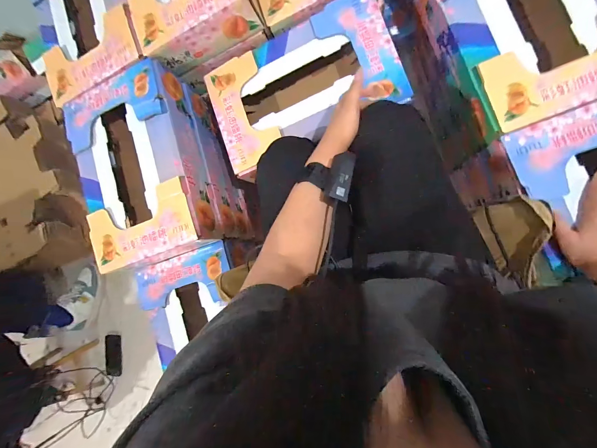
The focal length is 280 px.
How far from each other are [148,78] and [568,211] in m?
0.801

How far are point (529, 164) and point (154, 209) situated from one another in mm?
693

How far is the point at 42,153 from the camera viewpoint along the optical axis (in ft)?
3.316

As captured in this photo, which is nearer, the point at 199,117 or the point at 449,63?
the point at 449,63

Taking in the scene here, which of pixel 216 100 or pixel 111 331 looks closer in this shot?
pixel 216 100

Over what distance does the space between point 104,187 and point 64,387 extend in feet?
2.909

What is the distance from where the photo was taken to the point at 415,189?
1.434 feet

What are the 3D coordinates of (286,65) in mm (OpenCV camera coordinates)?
(-26, -331, 583)

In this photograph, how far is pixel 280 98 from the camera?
69.5 cm

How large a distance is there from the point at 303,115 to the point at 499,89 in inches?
14.01

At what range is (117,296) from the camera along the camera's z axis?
1119mm

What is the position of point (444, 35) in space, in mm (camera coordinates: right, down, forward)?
(288, -371, 549)

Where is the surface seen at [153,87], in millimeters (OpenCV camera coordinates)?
(-290, -274, 557)

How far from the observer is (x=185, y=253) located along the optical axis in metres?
0.627

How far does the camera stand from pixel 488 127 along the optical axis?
51.1cm

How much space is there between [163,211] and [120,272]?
722 mm

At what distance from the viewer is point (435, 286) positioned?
28.1 centimetres

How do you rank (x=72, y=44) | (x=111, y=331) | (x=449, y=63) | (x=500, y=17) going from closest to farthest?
1. (x=500, y=17)
2. (x=449, y=63)
3. (x=72, y=44)
4. (x=111, y=331)

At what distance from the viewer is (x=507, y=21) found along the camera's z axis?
1.594 ft

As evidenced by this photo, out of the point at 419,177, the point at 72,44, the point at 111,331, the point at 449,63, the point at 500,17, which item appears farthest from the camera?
the point at 111,331

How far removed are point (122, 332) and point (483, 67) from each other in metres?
1.429

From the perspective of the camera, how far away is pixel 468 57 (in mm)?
506

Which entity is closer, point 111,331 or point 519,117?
point 519,117
